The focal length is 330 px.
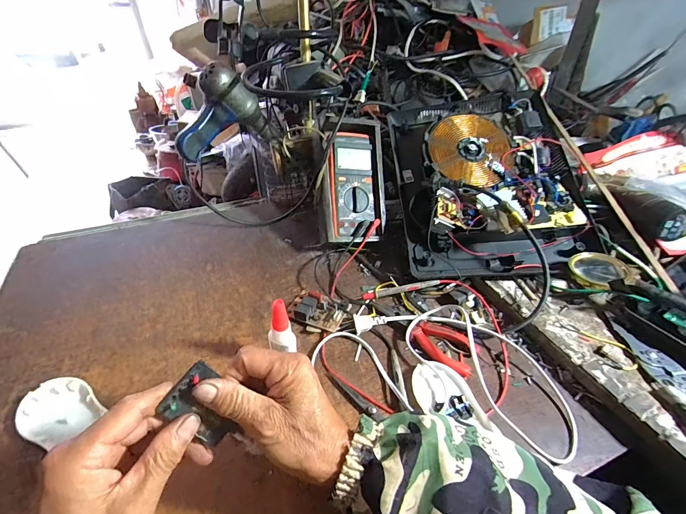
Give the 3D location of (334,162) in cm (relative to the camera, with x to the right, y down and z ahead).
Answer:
(-1.4, -15.8, 55.5)

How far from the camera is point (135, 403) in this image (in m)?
0.233

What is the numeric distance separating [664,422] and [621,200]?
37.2cm

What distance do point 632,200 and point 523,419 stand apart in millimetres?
413

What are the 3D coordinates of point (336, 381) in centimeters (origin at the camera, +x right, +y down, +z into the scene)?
(-0.8, 14.7, 39.2)

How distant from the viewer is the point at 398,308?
1.598ft

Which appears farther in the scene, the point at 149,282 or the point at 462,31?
the point at 462,31

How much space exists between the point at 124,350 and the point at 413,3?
1.054 meters

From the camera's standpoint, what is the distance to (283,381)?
260 millimetres

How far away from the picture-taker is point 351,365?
0.411 meters

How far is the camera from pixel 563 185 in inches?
22.36

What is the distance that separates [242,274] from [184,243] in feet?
0.435

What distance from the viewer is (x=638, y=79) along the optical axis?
877 millimetres

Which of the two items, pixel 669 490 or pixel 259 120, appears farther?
pixel 259 120

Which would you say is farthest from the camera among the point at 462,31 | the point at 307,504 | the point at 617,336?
the point at 462,31

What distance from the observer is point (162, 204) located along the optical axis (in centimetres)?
197.8

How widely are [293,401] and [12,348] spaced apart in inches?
15.46

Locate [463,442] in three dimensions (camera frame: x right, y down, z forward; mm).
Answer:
(99, 152, 273)

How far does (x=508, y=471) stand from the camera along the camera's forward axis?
0.266 meters

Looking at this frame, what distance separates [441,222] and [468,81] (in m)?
0.563

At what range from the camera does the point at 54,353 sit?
40.3 centimetres

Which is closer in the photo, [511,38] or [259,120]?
[259,120]

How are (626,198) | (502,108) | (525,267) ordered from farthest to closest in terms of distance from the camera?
1. (502,108)
2. (626,198)
3. (525,267)
